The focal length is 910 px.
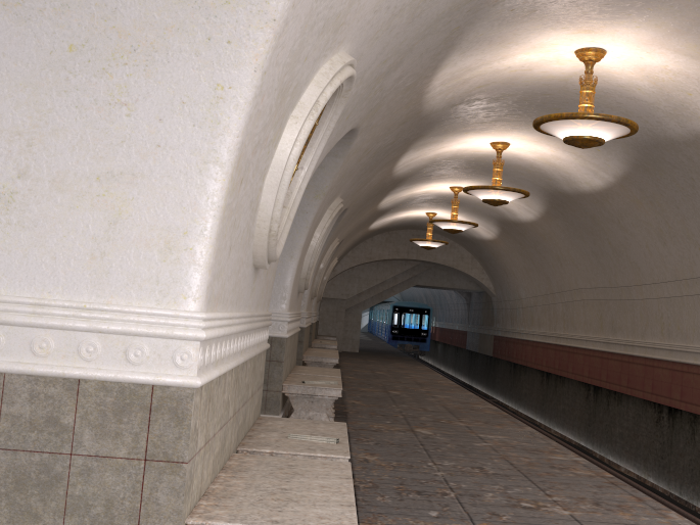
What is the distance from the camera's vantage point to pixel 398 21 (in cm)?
546

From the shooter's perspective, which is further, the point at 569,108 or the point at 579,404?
the point at 579,404

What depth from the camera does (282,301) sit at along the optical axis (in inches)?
362

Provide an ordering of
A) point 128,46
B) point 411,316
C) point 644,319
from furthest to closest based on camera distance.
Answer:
point 411,316, point 644,319, point 128,46

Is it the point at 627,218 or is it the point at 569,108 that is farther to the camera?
the point at 627,218

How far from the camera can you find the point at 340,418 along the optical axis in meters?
11.0

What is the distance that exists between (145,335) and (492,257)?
75.0 ft

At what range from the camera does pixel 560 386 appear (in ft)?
66.4

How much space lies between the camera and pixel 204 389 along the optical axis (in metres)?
3.42

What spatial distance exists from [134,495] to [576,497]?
4.66m

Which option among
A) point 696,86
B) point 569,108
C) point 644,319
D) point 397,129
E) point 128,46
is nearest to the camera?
point 128,46

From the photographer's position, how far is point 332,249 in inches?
648

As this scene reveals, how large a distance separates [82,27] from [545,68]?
7058mm

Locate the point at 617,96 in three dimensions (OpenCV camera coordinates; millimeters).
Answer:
(2998, -1860, 9998)

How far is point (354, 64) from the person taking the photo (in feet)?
15.9

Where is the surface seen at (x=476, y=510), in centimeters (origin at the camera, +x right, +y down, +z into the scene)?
(87, 170, 620)

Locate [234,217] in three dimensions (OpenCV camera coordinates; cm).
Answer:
(-45, -18, 359)

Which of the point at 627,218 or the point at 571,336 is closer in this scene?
the point at 627,218

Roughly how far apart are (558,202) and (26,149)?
13.8 m

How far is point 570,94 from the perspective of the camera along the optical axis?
1033 cm

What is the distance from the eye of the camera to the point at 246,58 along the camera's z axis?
10.1 ft

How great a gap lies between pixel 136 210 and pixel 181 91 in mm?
443

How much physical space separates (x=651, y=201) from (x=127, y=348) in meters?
10.7
